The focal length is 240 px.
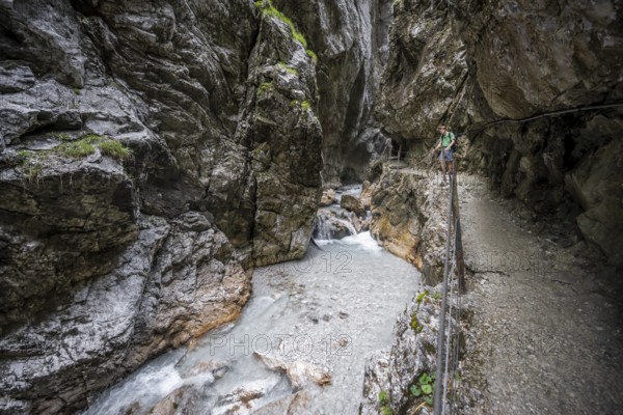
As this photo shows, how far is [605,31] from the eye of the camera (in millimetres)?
3000

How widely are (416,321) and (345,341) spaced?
412cm

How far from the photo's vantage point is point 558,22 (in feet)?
11.1

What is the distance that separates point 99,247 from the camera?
22.3 feet

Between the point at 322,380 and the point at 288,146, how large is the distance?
33.0 feet

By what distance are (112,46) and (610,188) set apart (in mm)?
13470

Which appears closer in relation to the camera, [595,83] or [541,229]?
[595,83]

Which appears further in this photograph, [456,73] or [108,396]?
[456,73]

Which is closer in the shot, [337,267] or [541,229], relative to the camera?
[541,229]

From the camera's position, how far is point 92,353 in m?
6.13

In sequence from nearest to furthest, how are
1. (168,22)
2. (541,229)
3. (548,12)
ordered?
(548,12), (541,229), (168,22)

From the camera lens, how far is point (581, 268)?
16.5 ft

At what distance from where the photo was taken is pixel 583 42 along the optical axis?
10.7ft

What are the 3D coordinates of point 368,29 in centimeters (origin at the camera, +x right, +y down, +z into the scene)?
(656, -2066, 2791)

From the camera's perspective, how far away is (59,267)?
617cm

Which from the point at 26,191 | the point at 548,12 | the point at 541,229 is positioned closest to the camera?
the point at 548,12

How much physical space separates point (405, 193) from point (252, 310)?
432 inches

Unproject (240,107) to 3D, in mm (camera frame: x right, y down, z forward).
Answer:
(-3568, -5027, 12070)

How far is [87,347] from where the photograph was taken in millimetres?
6105

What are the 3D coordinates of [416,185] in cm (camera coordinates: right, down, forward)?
(612, -130, 1398)

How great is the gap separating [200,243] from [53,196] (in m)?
4.70

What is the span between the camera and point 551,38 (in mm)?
3562

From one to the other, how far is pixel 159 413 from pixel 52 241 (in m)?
5.00
